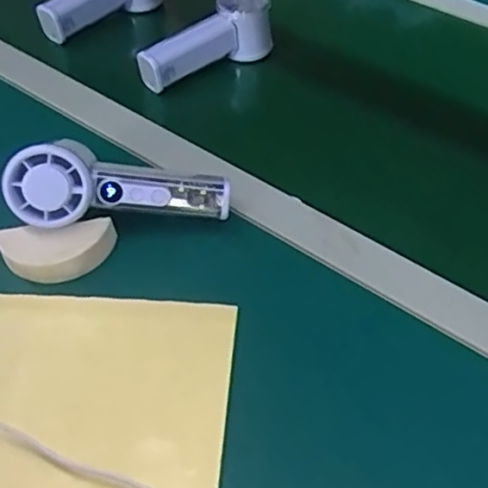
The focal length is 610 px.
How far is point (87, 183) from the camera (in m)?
0.429
